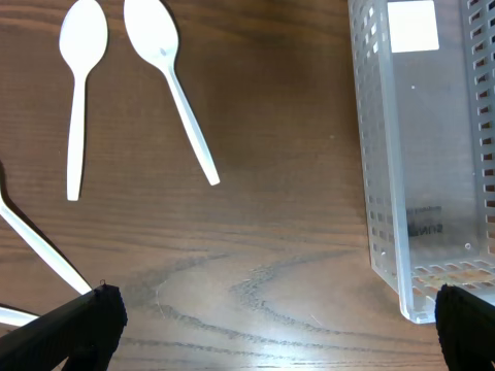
What's the lateral misalignment of the white spoon at pixel 147,20 relative to the jaws? Answer in a sentence. -> The lateral offset of the white spoon at pixel 147,20 from the gripper fingertips is 10.7 centimetres to the left.
Compute the distance from the fingertips to the white utensil handle at pixel 47,253. Answer in a sentence. -> The white utensil handle at pixel 47,253 is located 26.2 centimetres from the end effector's fingertips.
Given the gripper's current pointing direction, how far ahead of the fingertips is the white basket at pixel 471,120? Answer in a sentence. -> The white basket lies ahead of the gripper tips, along the gripper axis, by 22.7 centimetres.
